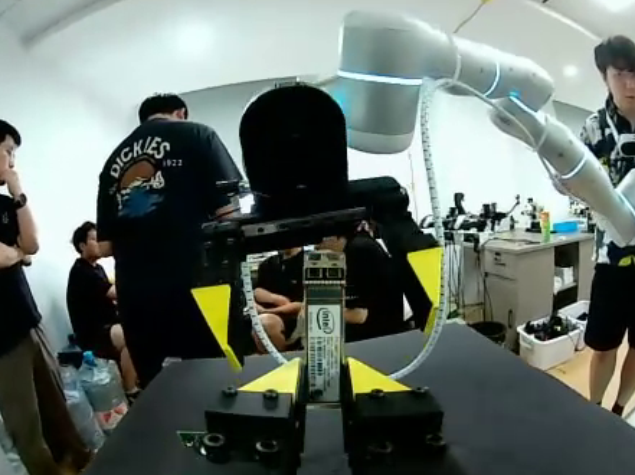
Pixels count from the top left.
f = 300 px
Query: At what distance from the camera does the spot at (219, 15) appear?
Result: 189 cm
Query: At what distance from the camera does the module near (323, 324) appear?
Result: 10 cm
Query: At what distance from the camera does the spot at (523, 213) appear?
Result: 251 cm
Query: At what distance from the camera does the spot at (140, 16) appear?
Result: 166 cm
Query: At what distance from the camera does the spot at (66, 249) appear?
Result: 178 cm
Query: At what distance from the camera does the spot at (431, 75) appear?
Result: 30 cm
